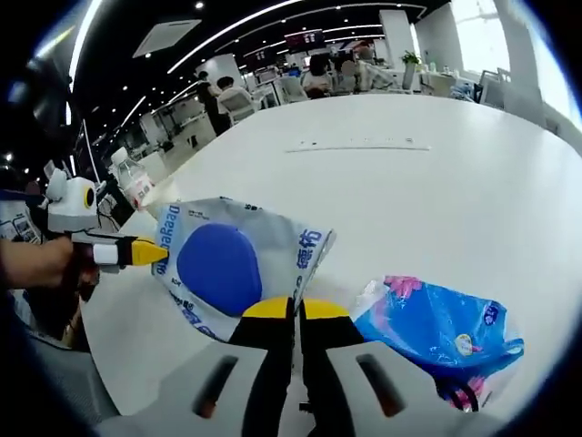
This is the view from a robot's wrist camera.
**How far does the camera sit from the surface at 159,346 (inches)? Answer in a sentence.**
Measured from the camera, the surface at 159,346 is 5.4 inches away.

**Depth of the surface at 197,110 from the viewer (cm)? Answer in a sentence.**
The range from the camera to the surface at 197,110 is 438.8 centimeters.

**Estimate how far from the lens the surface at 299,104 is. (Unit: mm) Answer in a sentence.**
The surface at 299,104 has a depth from the camera of 827 millimeters.

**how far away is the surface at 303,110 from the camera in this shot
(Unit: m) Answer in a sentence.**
The estimated depth of the surface at 303,110 from the camera is 0.685 meters.

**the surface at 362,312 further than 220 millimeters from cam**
No.

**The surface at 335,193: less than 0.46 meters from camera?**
Yes.

